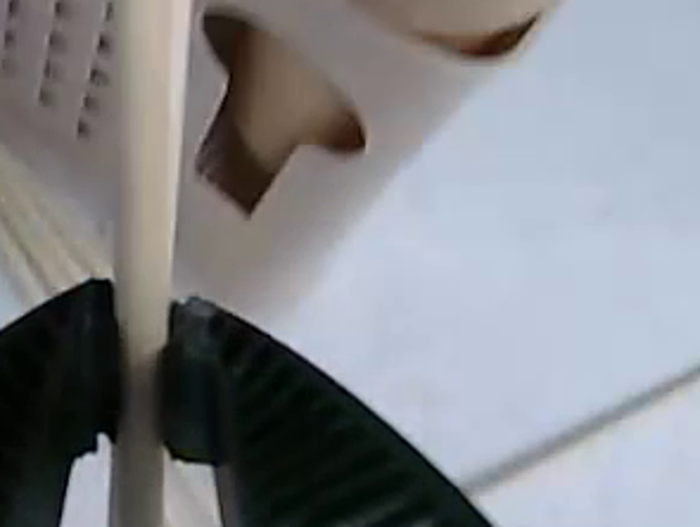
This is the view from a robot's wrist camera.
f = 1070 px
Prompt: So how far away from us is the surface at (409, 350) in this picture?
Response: About 366 millimetres.

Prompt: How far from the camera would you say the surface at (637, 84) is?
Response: About 450 millimetres.

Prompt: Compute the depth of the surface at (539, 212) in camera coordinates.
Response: About 406 millimetres.

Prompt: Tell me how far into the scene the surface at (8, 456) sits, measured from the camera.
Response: About 101 millimetres.

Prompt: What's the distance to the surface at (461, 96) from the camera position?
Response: About 234 millimetres.

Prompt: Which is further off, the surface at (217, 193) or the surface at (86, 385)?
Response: The surface at (217, 193).

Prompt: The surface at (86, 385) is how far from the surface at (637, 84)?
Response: About 370 millimetres.

